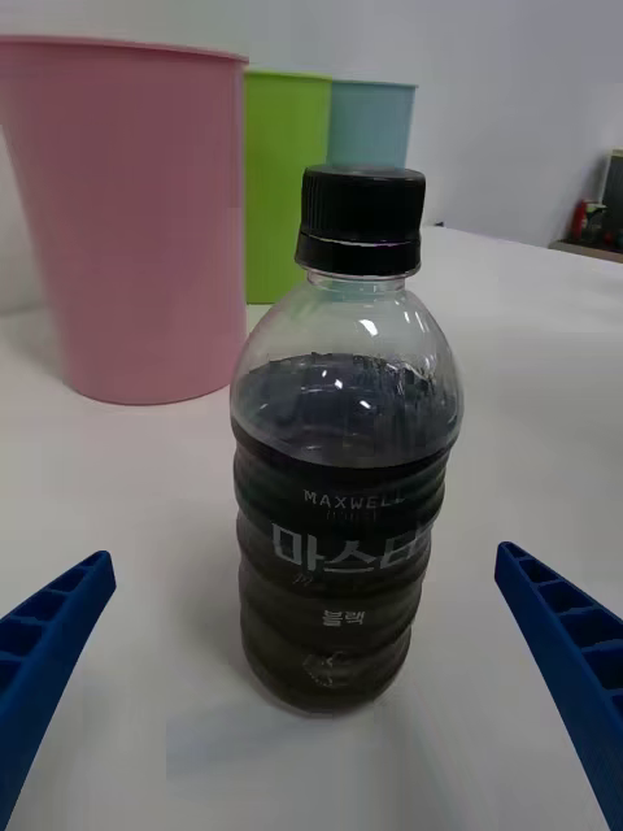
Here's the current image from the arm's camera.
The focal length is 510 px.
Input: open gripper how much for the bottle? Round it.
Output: The bottle measures 6 cm across.
